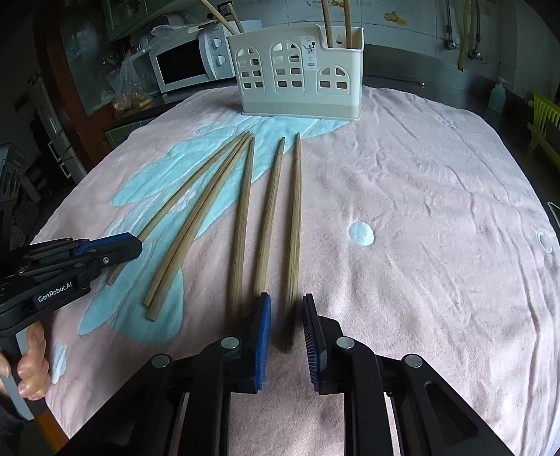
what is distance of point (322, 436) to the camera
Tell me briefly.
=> It's 7.5 centimeters away.
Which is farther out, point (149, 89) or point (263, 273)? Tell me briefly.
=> Point (149, 89), it's more distant.
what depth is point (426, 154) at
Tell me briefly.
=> It's 21.7 centimeters away.
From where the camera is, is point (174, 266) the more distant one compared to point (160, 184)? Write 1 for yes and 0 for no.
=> 0
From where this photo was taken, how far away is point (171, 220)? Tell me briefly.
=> The depth is 19.3 centimeters.
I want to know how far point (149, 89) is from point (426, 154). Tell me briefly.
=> Close to 130.6 centimeters.
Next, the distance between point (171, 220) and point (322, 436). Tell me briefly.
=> It comes to 20.1 centimeters.
